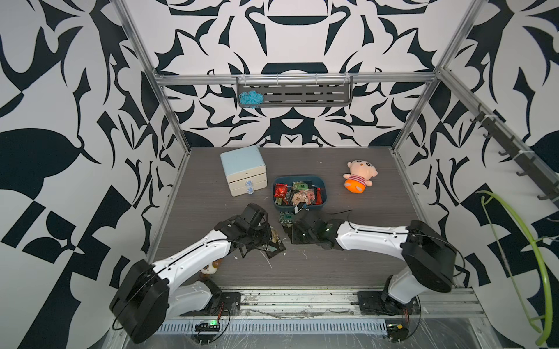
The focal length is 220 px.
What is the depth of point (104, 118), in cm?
69.6
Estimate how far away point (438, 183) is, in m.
0.947
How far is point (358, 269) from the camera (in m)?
0.830
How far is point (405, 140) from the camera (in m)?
1.184
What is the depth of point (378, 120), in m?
1.137
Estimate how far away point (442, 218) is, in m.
0.923
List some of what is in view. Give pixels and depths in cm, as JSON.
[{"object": "bottom red tea bag", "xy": [318, 201], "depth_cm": 99.7}, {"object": "cyan crumpled cloth", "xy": [251, 99], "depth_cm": 92.1}, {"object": "pink baby plush doll", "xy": [362, 172], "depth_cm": 102.5}]
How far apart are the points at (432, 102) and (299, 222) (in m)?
0.845
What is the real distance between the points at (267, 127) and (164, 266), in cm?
84.5
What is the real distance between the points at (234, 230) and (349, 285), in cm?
49.1
